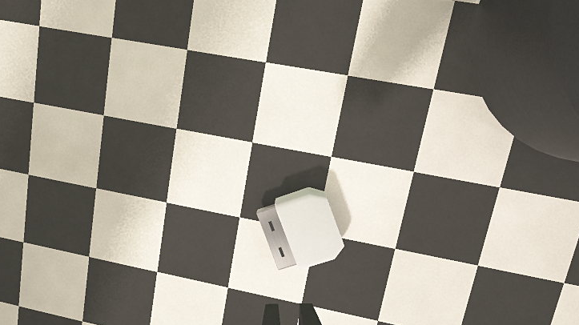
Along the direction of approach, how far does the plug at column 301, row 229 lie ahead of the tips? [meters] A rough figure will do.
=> Looks like 0.05 meters.
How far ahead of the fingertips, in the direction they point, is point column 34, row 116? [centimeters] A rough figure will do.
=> That'd be 9 centimeters.
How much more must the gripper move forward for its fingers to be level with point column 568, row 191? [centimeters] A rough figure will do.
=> Something like 5 centimeters.
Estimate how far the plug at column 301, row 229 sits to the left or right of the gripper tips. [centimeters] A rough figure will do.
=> It comes to 1 centimeter right.
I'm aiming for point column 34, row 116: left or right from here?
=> Left.
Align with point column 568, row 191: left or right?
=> Right, as far as I can tell.
